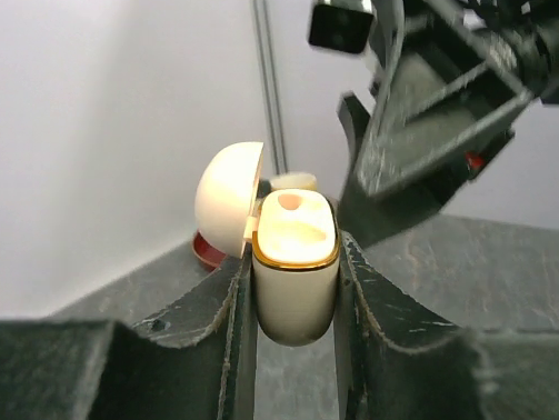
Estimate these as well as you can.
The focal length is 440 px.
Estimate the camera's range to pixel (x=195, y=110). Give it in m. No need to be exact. ~0.86 metres
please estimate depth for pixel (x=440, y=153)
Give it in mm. ~173 millimetres
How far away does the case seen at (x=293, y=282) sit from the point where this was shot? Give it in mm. ~108 millimetres
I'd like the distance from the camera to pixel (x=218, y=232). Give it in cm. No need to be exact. ~13 centimetres
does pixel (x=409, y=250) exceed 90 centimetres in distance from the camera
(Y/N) N
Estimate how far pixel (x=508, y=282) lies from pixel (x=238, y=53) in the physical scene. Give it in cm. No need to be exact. ~68 centimetres
